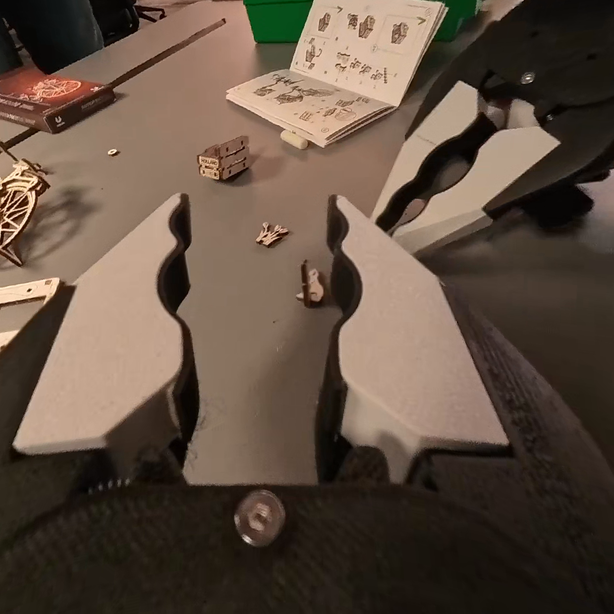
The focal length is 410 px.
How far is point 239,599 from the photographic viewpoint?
4.9 cm

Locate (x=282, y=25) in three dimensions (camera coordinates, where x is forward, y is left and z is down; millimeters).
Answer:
(482, 32, -374)

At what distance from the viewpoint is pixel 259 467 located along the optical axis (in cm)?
17.9

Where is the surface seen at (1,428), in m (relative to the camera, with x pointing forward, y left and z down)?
(0.063, 0.048, 0.018)

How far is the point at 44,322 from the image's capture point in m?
0.079

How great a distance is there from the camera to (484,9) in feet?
1.612

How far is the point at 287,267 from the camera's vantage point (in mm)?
247

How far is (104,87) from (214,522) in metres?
0.525

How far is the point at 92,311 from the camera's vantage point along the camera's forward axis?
0.271 ft

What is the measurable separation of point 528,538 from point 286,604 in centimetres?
3.2

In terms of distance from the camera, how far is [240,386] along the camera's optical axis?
0.661ft

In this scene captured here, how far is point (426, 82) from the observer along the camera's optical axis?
38.2 centimetres

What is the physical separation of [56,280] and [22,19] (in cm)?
87.4

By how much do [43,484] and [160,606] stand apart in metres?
0.025

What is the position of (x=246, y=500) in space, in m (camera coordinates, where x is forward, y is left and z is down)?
(0.056, 0.008, 0.024)

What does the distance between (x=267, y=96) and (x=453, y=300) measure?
364mm

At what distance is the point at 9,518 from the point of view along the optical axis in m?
0.055

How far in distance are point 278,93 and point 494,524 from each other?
0.409m
